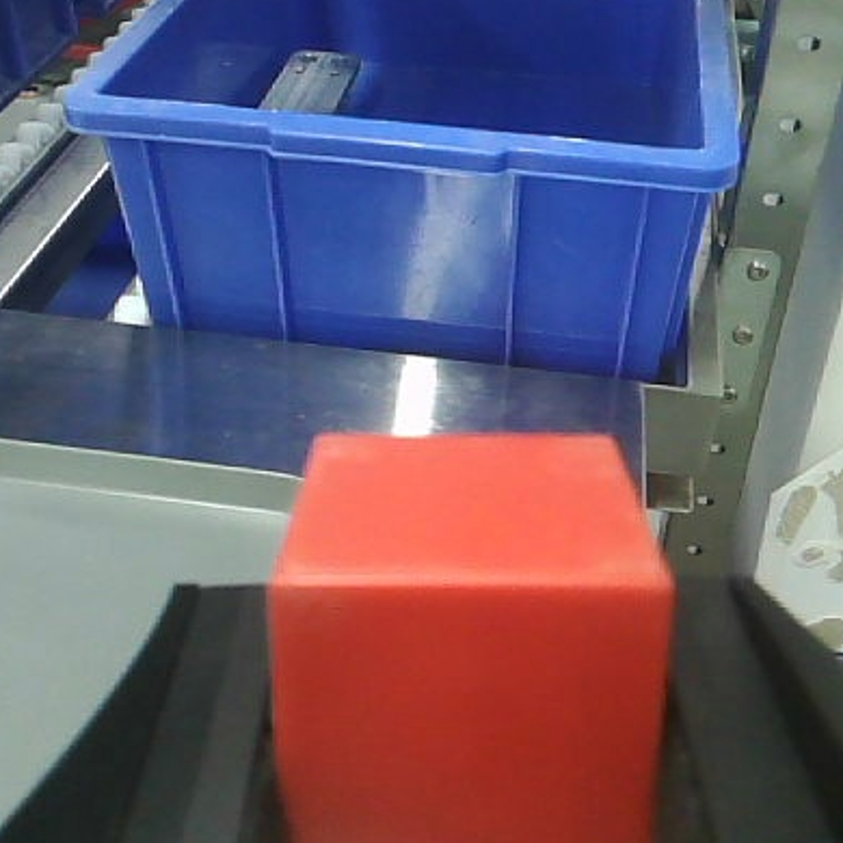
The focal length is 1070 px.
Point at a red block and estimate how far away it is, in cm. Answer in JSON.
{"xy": [472, 589], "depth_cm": 8.4}
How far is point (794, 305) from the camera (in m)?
0.87
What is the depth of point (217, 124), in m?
0.55
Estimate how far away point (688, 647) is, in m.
0.10
